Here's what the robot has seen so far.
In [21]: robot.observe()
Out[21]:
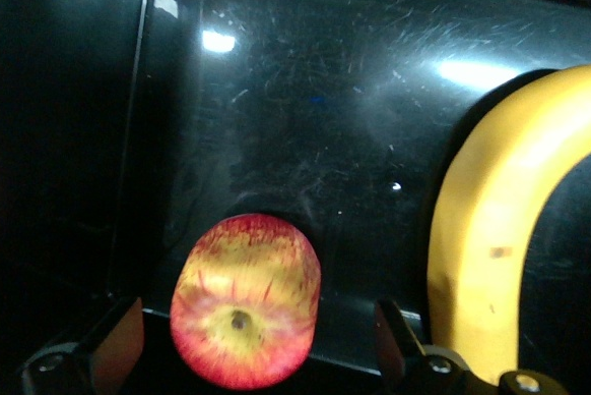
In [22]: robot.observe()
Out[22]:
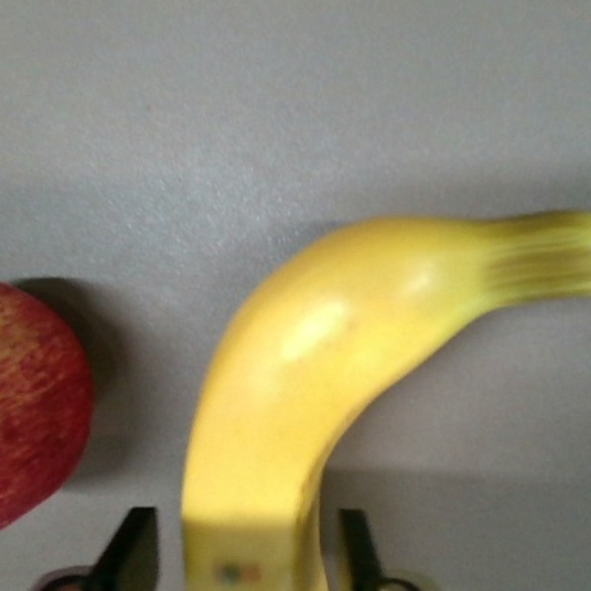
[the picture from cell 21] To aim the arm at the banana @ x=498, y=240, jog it 10 cm to the right and 3 cm up.
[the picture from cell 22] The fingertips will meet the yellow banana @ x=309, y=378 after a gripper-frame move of 2 cm to the right, 6 cm up and 3 cm back.
